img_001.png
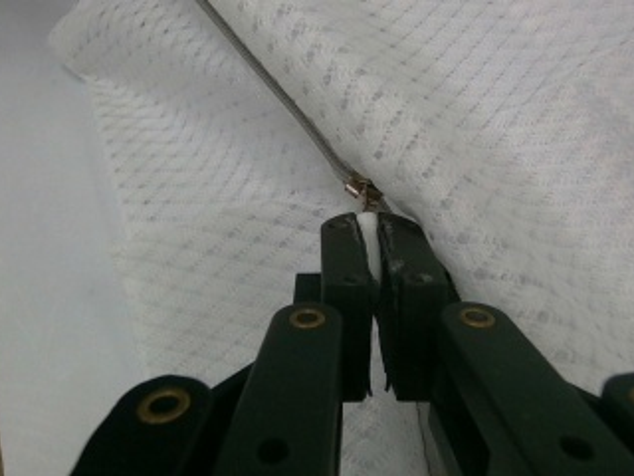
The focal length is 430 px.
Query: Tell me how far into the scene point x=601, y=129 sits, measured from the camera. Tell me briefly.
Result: Point x=601, y=129 sits about 11.5 cm away.
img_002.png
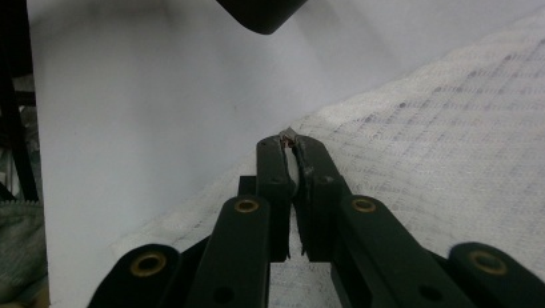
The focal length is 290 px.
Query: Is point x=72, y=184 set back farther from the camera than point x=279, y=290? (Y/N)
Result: Y.
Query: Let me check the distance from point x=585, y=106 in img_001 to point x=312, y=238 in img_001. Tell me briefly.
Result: Roughly 8.7 cm.
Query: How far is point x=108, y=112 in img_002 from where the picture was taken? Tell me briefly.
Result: Point x=108, y=112 in img_002 sits about 15.3 cm away.
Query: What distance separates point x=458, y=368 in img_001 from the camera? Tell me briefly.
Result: 6.2 cm, roughly.
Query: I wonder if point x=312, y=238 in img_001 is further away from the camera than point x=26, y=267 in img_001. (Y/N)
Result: N.
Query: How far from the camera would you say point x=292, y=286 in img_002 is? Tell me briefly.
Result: It's 10.0 cm away.
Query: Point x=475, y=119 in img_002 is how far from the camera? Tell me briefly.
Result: That's 10.4 cm.
